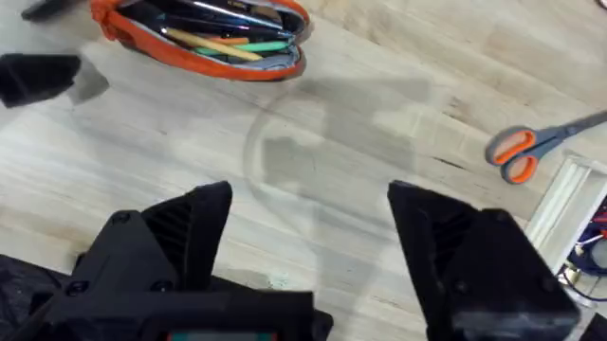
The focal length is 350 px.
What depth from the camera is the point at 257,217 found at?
482mm

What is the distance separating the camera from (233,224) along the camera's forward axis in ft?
1.58

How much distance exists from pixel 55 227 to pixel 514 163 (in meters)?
0.63

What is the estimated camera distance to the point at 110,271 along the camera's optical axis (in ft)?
0.37

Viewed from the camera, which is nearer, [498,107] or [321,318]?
[498,107]

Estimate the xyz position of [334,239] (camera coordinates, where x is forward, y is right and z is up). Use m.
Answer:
(0.497, 0.038, -0.106)

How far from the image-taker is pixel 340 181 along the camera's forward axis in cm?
47.9

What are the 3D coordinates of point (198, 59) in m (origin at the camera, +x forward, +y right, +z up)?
(0.355, -0.112, 0.109)

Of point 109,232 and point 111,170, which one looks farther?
point 111,170

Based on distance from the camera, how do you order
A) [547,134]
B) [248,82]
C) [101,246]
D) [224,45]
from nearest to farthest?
[101,246]
[224,45]
[248,82]
[547,134]

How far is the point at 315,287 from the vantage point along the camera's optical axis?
511 mm

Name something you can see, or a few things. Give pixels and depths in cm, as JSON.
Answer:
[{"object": "bag", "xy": [204, 38], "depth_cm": 39.7}]

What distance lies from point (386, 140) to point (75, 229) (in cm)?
43.7

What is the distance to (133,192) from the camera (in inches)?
18.20

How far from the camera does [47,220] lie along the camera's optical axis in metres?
0.46

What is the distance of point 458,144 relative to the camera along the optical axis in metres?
0.48

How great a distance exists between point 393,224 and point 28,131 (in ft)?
1.62

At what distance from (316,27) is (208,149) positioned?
209 mm
